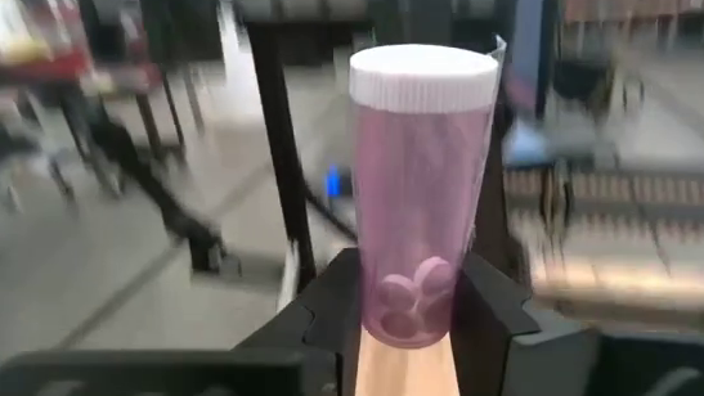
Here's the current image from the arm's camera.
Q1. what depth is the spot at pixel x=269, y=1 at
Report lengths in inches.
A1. 7.7 in

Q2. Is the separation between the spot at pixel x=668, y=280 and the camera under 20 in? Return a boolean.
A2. false

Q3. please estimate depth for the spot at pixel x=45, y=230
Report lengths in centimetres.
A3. 311.6 cm

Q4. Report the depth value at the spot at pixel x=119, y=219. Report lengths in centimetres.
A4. 320.2 cm

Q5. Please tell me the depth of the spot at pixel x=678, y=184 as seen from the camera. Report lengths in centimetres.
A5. 278.6 cm

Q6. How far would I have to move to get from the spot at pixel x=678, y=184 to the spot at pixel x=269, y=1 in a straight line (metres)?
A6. 3.442 m

